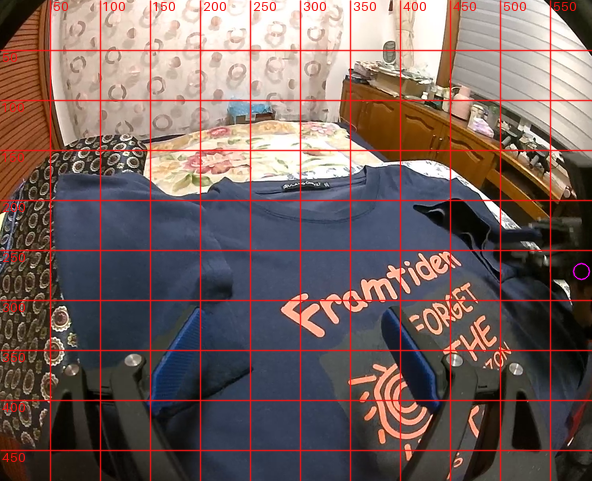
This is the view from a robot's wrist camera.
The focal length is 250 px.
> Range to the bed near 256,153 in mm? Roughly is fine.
1004 mm
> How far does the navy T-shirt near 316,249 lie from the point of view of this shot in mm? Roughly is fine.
228 mm
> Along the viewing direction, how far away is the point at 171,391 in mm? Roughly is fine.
69 mm
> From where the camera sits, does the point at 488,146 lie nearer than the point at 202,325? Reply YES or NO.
NO
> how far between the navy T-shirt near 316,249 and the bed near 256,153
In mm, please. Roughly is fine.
886 mm
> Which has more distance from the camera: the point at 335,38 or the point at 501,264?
the point at 335,38
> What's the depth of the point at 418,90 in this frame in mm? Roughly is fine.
1330 mm
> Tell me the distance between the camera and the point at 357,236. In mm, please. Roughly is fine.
245 mm
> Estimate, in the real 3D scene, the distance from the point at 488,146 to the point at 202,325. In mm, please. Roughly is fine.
1402 mm
